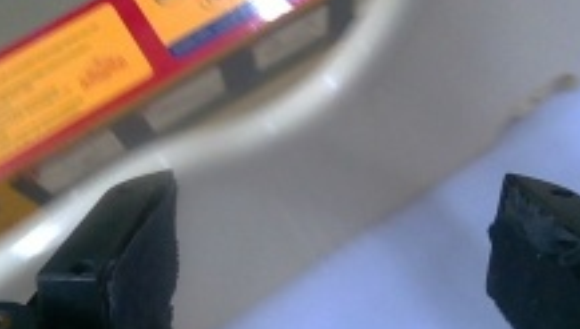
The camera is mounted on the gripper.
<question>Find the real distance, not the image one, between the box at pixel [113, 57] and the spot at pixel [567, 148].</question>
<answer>22.2 cm.</answer>
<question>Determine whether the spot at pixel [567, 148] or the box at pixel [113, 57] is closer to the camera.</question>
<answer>The box at pixel [113, 57].</answer>
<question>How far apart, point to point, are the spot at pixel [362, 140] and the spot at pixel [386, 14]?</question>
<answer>5.5 cm.</answer>
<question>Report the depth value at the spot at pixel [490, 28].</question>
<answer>21.5 cm.</answer>
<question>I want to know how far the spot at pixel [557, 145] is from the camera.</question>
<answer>29.7 cm.</answer>
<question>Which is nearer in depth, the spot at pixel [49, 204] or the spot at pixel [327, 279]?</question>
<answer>The spot at pixel [49, 204].</answer>
